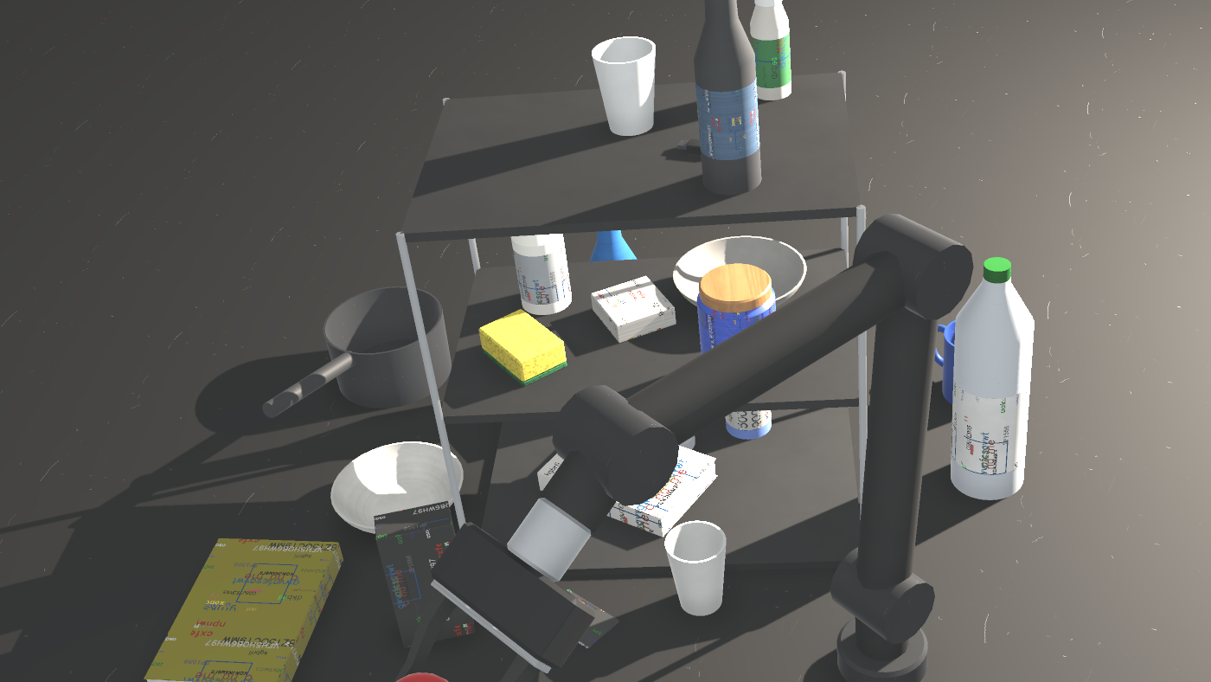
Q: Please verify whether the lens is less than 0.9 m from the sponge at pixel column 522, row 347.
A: no
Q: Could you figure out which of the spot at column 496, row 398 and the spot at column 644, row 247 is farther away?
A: the spot at column 644, row 247
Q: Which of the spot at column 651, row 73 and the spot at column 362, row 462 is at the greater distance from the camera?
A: the spot at column 362, row 462
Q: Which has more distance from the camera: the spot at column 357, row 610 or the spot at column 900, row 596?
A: the spot at column 357, row 610
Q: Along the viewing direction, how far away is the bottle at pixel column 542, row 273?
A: about 1.77 m
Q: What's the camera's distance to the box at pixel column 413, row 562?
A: about 1.65 m
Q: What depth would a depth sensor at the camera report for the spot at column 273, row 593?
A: about 1.78 m
